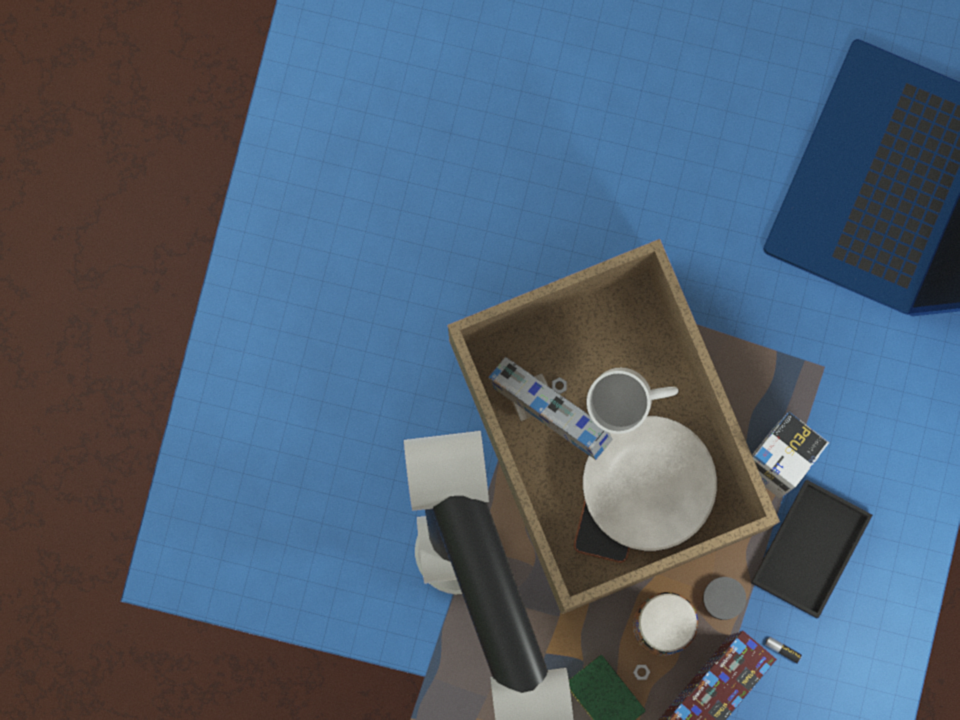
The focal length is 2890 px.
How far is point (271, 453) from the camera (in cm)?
391.3
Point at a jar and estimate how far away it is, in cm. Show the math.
Pixel: (665, 624)
Endpoints: (642, 647), (688, 601)
Size in pixels = √((688 − 642)² + (647 − 601)²) = 65 px
Physical size ≈ 8.6 cm
Depth = focal length × physical size ÷ size in pixels = 2890 × 8.6 ÷ 65 = 382.4 cm
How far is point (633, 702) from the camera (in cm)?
383.6
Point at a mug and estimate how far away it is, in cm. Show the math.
Pixel: (622, 400)
Endpoints: (606, 372), (645, 417)
Size in pixels = √((645 − 606)² + (417 − 372)²) = 60 px
Physical size ≈ 7.9 cm
Depth = focal length × physical size ÷ size in pixels = 2890 × 7.9 ÷ 60 = 380.5 cm
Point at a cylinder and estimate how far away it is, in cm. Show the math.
Pixel: (724, 598)
Endpoints: (703, 598), (745, 598)
Size in pixels = 745 − 703 = 42 px
Physical size ≈ 5.6 cm
Depth = focal length × physical size ÷ size in pixels = 2890 × 5.6 ÷ 42 = 385.3 cm
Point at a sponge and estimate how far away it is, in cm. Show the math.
Pixel: (604, 693)
Endpoints: (587, 711), (623, 682)
Size in pixels = √((623 − 587)² + (711 − 682)²) = 46 px
Physical size ≈ 6.1 cm
Depth = focal length × physical size ÷ size in pixels = 2890 × 6.1 ÷ 46 = 383.2 cm
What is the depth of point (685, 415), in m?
3.914
